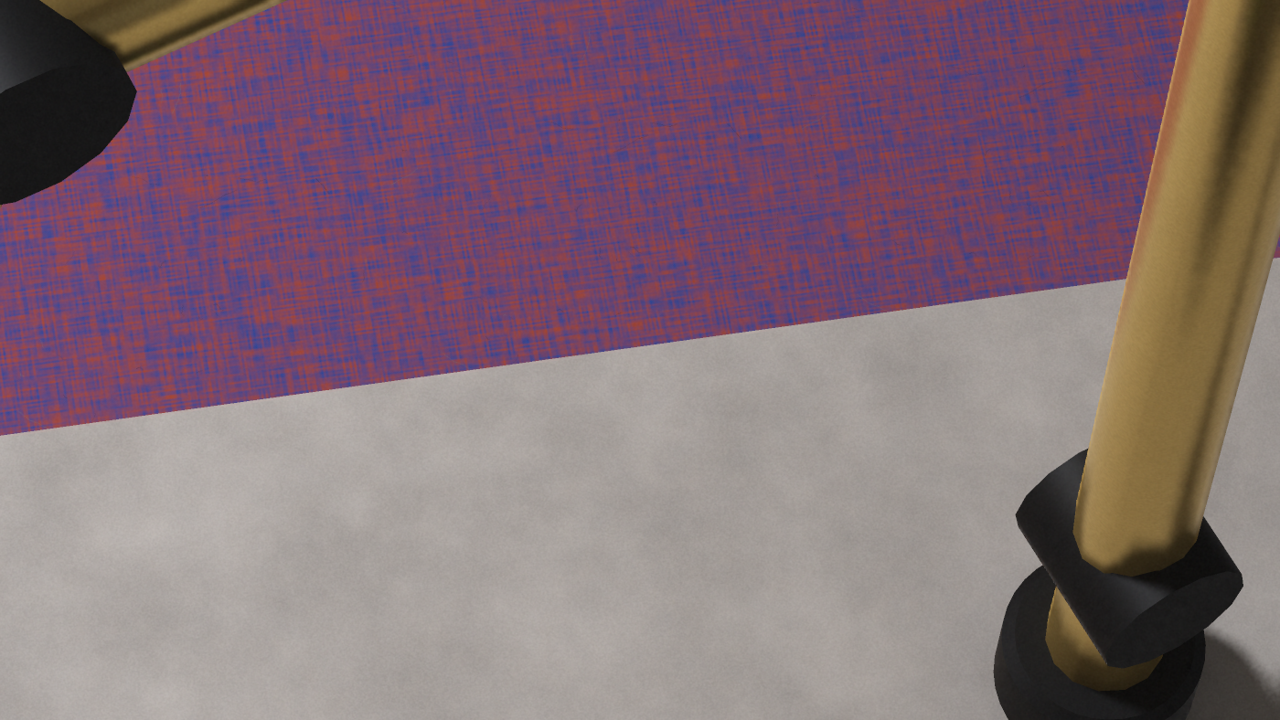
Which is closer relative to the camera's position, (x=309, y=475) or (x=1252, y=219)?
(x=1252, y=219)

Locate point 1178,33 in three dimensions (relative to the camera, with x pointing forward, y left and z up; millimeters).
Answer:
(2813, -264, 160)

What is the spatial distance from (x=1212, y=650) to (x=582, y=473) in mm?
224

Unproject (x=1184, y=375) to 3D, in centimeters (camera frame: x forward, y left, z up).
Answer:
(170.1, -16.2, -0.5)

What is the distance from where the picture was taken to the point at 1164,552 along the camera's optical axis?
181.2 centimetres

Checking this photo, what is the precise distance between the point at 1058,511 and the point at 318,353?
0.92 meters

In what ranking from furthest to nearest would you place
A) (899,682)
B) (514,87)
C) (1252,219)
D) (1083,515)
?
(514,87)
(899,682)
(1083,515)
(1252,219)

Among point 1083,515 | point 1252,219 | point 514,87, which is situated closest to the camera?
point 1252,219

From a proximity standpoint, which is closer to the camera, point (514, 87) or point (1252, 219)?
point (1252, 219)

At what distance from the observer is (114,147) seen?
9.042 feet

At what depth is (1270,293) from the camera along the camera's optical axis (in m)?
2.02

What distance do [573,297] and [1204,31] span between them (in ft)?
3.96

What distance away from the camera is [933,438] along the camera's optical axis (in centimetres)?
198.5

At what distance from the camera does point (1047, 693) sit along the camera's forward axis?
74.94 inches

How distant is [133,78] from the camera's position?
9.103ft

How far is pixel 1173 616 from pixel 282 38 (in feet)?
3.40

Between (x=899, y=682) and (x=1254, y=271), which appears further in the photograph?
(x=899, y=682)

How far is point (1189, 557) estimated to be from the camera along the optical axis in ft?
5.99

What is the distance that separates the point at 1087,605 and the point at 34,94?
63.0 cm

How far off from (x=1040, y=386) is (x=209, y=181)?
2.738ft

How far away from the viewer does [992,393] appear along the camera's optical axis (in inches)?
78.52

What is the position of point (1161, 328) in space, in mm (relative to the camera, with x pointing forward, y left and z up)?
(1680, -153, 9)

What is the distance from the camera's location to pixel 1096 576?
72.14 inches
